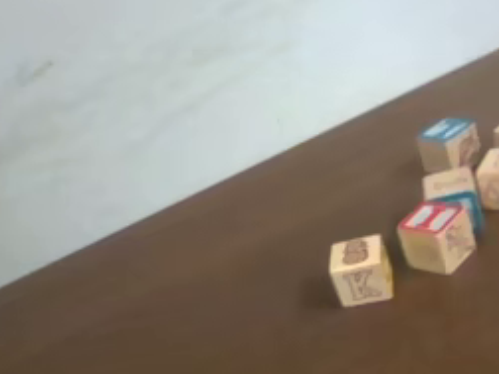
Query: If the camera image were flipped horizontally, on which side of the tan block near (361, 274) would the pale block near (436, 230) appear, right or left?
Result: left
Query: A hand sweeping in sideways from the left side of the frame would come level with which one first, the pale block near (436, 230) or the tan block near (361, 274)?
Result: the tan block
